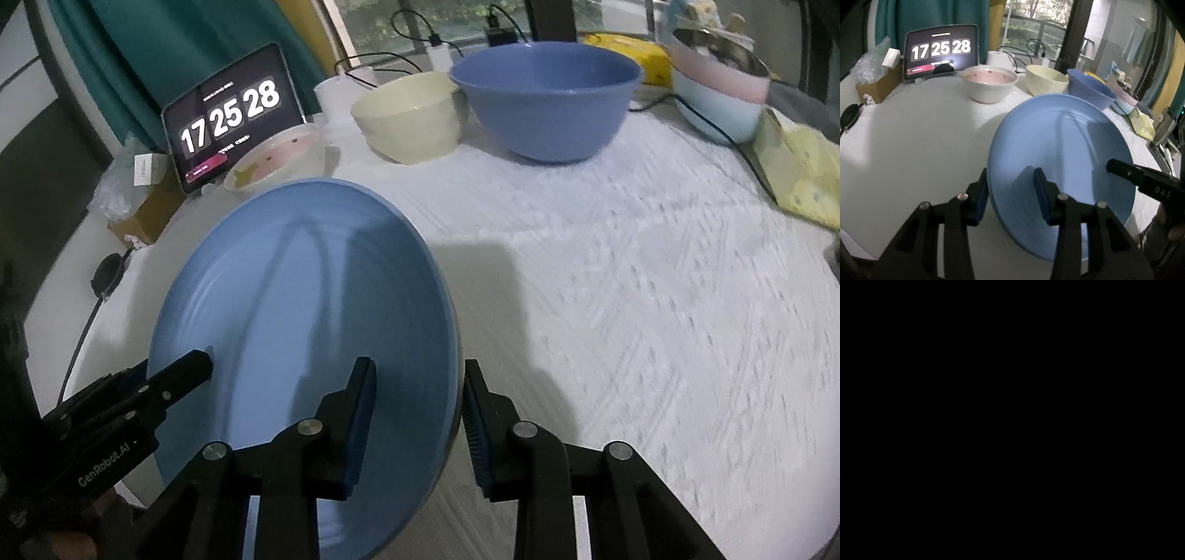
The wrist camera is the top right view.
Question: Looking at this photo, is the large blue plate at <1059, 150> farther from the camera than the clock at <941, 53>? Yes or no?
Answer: No

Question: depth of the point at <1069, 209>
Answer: 6.3 cm

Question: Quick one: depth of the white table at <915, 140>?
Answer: 17.3 cm

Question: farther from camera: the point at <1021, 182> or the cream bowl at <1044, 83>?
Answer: The cream bowl at <1044, 83>

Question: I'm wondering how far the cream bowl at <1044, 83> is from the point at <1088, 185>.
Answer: 23.2 cm

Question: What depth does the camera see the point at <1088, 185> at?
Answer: 13.1 cm

